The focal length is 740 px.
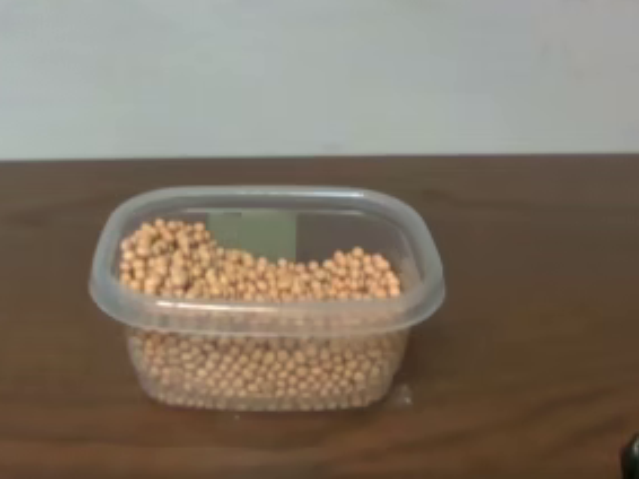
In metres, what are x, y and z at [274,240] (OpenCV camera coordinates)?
(-0.025, 0.001, 0.398)

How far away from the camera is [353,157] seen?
0.627 metres

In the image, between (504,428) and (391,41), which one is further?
(391,41)

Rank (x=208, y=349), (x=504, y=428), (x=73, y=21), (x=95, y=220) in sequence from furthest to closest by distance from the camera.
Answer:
(x=73, y=21) > (x=95, y=220) > (x=504, y=428) > (x=208, y=349)

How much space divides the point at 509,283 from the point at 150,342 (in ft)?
0.793

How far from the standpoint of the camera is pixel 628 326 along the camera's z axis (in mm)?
432

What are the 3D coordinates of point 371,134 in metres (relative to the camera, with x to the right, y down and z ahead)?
(0.041, -0.087, 0.628)

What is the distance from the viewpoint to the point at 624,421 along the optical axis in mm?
361

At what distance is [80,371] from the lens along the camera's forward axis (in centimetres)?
36.6

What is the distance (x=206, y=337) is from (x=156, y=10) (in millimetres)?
339

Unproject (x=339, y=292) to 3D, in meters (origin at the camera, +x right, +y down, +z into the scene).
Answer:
(0.009, 0.027, 0.372)

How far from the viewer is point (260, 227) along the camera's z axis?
395mm

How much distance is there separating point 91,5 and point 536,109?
1.211ft

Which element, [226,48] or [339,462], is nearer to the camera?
[339,462]

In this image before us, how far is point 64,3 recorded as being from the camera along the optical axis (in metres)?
0.541

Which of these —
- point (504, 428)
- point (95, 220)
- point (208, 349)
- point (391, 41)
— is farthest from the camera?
point (391, 41)

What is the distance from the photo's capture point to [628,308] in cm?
44.9

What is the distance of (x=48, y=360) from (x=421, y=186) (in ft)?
1.057

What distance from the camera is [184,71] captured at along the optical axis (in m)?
0.579

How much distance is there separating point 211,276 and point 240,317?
0.059m

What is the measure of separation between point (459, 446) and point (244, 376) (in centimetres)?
10.3

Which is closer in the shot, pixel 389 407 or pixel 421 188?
pixel 389 407

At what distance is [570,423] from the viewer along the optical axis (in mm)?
356
